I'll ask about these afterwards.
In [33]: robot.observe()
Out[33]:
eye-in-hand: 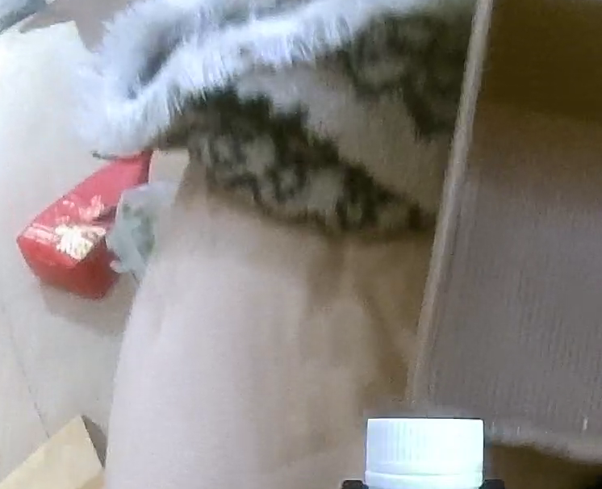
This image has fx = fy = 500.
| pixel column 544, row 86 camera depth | 232 millimetres |
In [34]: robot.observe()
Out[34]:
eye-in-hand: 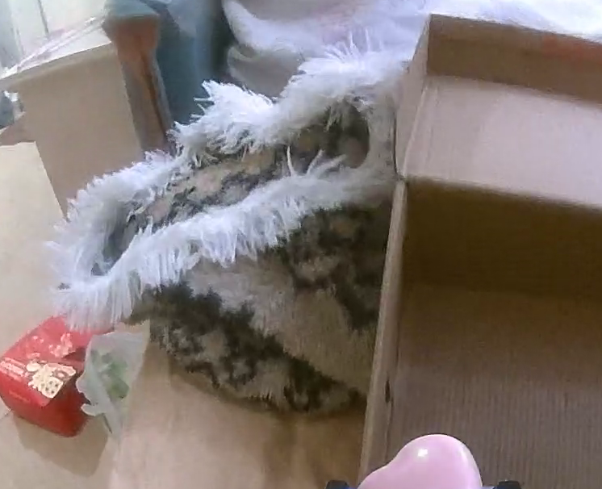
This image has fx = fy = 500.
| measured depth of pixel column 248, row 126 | 359 millimetres |
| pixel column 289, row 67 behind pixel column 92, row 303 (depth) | 169 millimetres |
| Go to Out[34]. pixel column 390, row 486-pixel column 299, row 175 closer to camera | Pixel column 390, row 486 |
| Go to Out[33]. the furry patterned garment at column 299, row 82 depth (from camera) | 236 millimetres |
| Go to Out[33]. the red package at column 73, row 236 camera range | 840 millimetres |
